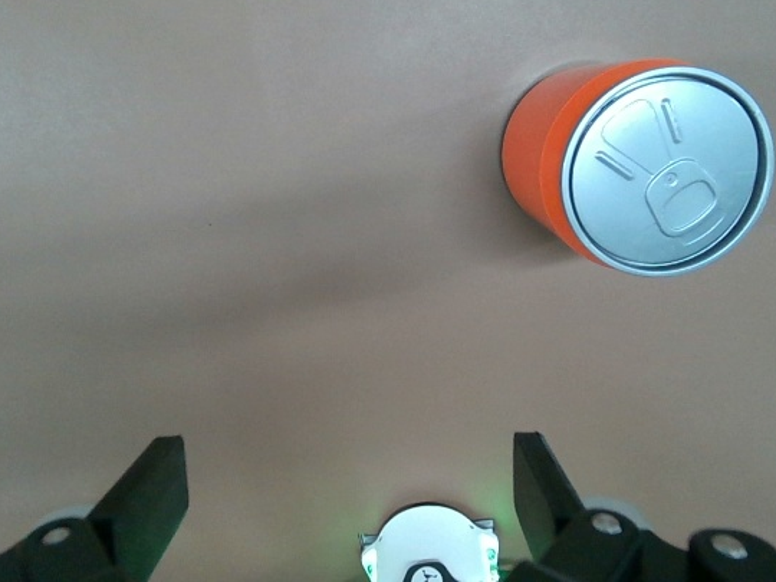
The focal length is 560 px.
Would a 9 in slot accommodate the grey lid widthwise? Yes.
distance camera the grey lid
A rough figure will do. Approx. 17 in.
